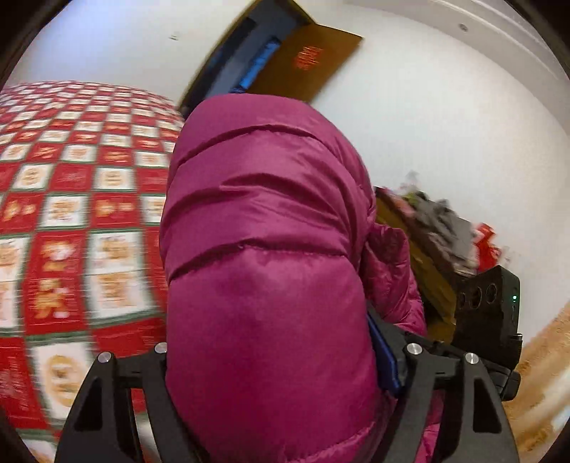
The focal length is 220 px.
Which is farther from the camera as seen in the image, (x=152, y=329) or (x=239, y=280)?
(x=152, y=329)

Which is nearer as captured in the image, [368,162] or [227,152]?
[227,152]

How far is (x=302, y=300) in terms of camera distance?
69 mm

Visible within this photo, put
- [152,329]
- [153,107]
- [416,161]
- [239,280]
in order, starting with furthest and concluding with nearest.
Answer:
[416,161]
[153,107]
[152,329]
[239,280]

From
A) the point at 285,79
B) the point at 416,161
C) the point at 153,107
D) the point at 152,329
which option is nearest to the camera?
the point at 152,329

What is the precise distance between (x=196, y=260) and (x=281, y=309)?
33 mm

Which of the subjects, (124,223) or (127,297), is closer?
(127,297)

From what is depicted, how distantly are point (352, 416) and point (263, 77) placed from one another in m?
2.751

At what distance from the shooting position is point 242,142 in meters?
0.086

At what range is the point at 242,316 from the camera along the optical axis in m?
0.063

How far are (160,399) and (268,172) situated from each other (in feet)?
0.299

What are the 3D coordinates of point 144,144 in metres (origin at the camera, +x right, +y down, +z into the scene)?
(-0.391, -0.278, 0.465)

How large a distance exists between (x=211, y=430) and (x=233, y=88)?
4.033m

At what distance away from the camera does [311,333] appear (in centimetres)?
6.7

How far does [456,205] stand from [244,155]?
1.724m

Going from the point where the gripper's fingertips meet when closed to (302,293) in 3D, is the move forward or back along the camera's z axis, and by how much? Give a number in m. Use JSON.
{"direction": "back", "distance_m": 0.060}

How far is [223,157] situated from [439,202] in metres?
1.632

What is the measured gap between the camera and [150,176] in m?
0.398

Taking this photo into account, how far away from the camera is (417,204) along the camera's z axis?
128.9 centimetres

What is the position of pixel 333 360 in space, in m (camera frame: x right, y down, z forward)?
(0.016, 0.039, 0.068)

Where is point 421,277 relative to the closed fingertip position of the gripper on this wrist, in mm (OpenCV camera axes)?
(729, 134, 929)

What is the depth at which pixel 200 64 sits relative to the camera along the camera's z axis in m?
1.339

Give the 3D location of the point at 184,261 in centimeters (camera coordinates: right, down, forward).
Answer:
(-3.8, 0.5, 7.5)

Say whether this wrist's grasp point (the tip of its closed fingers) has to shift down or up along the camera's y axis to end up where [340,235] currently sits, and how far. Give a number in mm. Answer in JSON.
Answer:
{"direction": "up", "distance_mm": 40}

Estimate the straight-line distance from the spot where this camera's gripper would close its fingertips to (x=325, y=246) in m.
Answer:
0.061

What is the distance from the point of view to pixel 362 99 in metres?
1.533

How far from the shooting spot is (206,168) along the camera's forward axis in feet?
0.276
